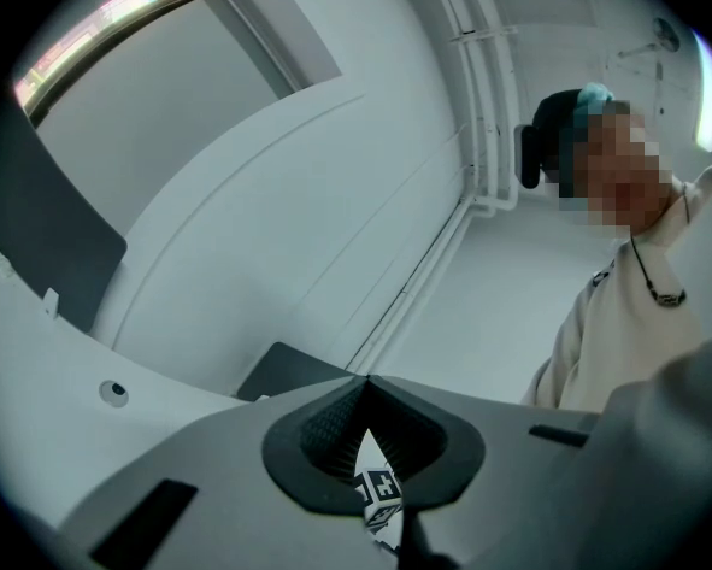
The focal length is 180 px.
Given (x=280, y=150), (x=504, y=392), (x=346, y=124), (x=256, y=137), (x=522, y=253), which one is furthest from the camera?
(x=522, y=253)

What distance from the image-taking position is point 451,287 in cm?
140.6

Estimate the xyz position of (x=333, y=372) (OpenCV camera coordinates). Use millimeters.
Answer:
(-96, 360, 697)

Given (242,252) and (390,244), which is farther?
(390,244)

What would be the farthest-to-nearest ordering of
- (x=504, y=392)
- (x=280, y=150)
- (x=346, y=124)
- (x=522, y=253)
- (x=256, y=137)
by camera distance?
(x=522, y=253)
(x=504, y=392)
(x=346, y=124)
(x=280, y=150)
(x=256, y=137)

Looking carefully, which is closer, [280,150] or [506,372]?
[280,150]

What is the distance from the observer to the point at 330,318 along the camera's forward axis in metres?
0.798

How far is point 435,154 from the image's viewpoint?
101.4 cm

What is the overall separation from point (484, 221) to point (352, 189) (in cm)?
175.7

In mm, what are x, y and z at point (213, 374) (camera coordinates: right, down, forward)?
(-471, 288, 477)

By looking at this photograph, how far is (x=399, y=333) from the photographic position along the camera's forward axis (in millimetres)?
1205

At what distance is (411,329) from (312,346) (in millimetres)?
842

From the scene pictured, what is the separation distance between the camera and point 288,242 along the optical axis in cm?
56.0

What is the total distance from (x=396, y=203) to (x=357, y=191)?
291mm

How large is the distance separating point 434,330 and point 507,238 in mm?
1235

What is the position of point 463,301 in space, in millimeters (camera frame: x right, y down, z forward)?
(845, 130, 1297)

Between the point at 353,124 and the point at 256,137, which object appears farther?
the point at 353,124

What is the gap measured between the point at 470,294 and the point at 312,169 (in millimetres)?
1387

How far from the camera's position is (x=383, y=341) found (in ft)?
3.383

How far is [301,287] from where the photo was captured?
25.45 inches

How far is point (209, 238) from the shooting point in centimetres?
39.1

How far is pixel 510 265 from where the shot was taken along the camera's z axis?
50.74 inches

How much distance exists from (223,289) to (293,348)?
0.274m
